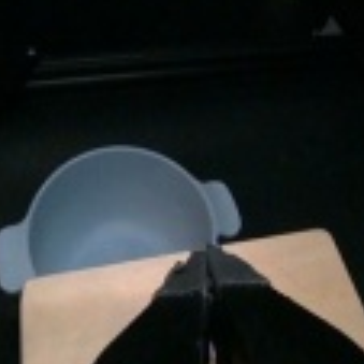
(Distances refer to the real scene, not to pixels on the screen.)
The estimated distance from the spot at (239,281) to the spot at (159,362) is 0.033 m.
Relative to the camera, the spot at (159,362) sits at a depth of 0.085 m.
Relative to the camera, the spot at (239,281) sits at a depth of 0.112 m.
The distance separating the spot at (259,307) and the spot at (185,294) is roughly 0.017 m.
